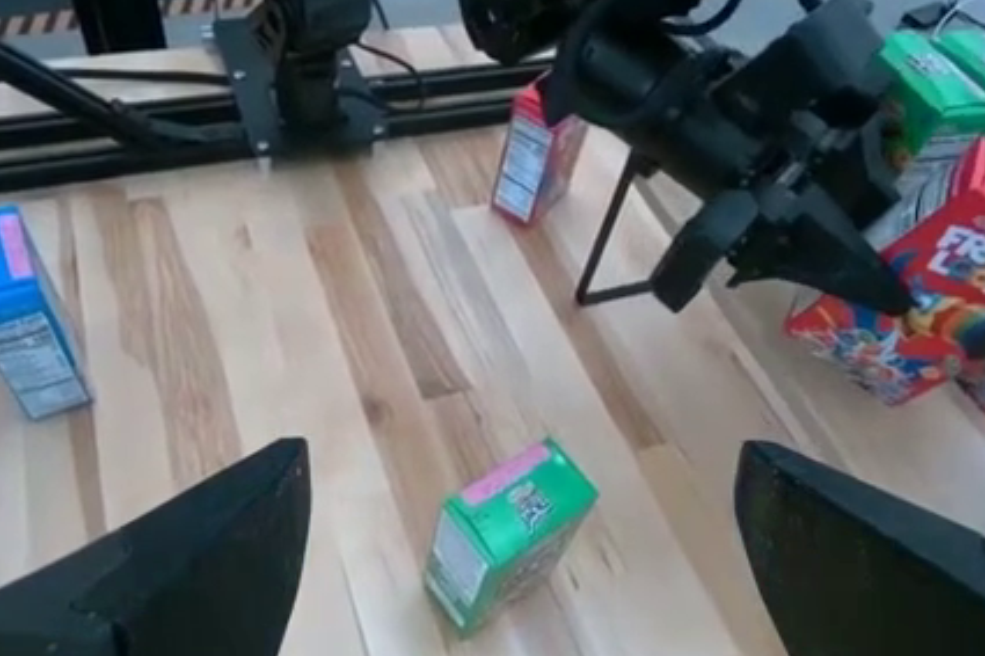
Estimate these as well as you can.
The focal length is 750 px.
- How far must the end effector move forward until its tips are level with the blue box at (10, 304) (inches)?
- The blue box at (10, 304) is 12.1 inches ahead.
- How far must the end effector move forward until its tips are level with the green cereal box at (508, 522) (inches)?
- The green cereal box at (508, 522) is 8.7 inches ahead.
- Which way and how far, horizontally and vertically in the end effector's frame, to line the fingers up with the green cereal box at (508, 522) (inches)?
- Aligning the claw with the green cereal box at (508, 522) in the gripper's frame takes 0.5 inches right and 6.2 inches down.
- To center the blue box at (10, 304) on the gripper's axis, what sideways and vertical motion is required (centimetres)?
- To line the gripper up with the blue box at (10, 304) in its own frame, it should move 26.6 centimetres left and 7.0 centimetres down.
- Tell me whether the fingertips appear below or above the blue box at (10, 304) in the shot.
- The fingertips appear below the blue box at (10, 304) in the shot.
